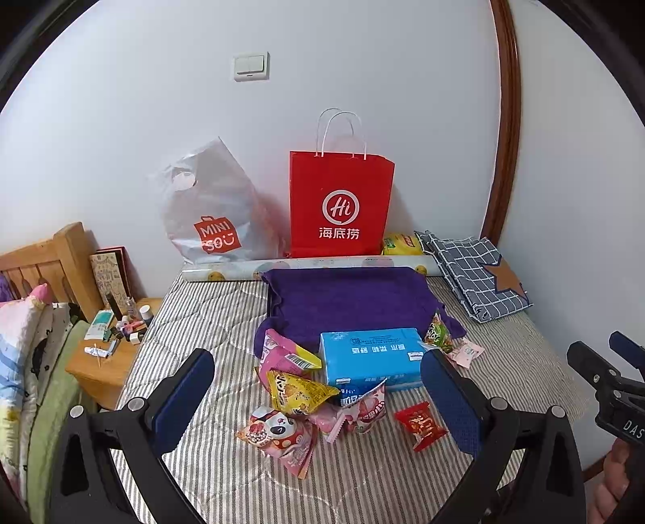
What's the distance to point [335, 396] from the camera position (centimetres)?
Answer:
32.2 centimetres
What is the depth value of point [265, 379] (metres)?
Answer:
0.303 metres
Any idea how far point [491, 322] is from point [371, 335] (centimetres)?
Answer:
34.1 centimetres
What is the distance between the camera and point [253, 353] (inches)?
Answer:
15.2 inches
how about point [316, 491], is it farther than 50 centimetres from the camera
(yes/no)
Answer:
no
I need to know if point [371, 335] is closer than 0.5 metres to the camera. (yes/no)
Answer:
yes
